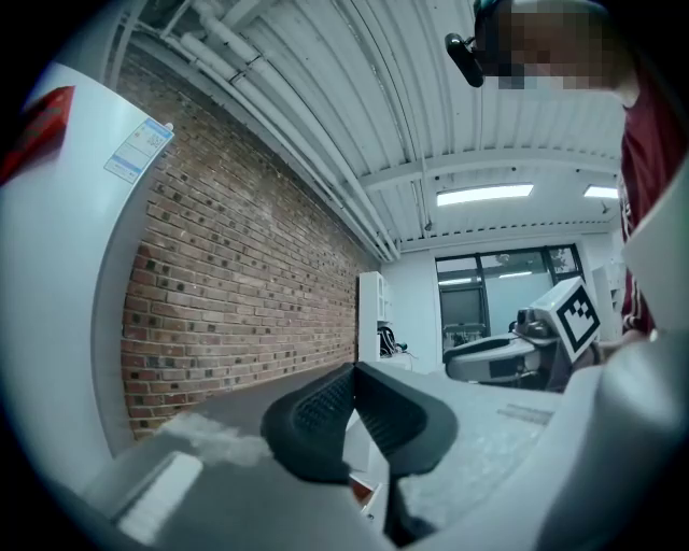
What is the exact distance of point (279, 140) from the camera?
94.0cm

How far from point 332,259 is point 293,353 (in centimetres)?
101.7

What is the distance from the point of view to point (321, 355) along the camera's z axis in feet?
4.560

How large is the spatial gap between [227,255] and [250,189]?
48.4cm

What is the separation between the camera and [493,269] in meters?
2.567

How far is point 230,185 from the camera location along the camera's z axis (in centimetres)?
78.3

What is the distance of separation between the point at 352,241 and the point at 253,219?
1.514 metres

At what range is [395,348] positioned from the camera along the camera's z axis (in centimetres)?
216.9

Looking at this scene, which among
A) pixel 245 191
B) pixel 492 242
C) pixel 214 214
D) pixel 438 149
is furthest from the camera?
pixel 492 242

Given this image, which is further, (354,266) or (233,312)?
(354,266)

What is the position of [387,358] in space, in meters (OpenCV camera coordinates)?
(0.487, 1.016, 1.894)

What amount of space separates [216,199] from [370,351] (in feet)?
6.599

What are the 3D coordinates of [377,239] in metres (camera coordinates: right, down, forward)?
(0.444, -0.598, 2.421)

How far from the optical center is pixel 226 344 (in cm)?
70.7

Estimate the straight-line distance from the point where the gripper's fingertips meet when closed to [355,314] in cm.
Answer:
204.0

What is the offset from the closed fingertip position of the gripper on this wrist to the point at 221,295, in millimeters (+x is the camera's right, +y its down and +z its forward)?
(-677, 36, 615)

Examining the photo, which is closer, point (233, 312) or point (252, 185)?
point (233, 312)

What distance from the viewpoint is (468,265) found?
282.3 cm

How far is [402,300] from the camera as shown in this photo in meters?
2.957

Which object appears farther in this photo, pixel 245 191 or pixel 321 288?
pixel 321 288

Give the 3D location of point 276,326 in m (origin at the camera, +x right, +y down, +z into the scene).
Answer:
(-0.487, 0.326, 1.019)

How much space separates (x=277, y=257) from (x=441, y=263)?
123.19 inches

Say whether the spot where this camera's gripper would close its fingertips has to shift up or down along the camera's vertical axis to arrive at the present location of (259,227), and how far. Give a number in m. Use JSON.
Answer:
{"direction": "up", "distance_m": 0.393}

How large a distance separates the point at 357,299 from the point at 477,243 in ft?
8.214

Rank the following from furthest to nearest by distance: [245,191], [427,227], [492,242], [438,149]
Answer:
[492,242] → [427,227] → [438,149] → [245,191]

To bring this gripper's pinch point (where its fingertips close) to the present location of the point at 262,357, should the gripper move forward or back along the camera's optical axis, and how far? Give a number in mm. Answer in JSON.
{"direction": "forward", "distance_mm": 775}

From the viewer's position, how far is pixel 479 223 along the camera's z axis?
2.349 metres
